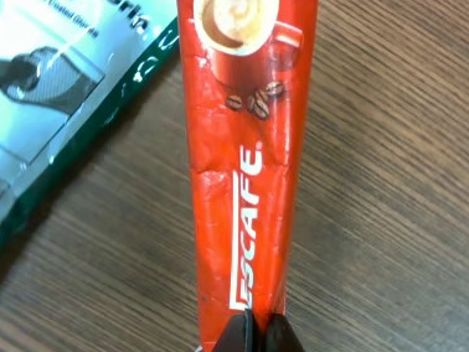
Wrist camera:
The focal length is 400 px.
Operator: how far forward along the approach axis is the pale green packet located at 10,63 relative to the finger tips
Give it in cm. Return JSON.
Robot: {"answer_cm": 6.2}
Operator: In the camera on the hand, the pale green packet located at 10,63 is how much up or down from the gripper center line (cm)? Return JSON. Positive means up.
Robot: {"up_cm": 5.4}
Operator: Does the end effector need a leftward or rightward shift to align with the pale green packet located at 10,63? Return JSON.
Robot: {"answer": "left"}
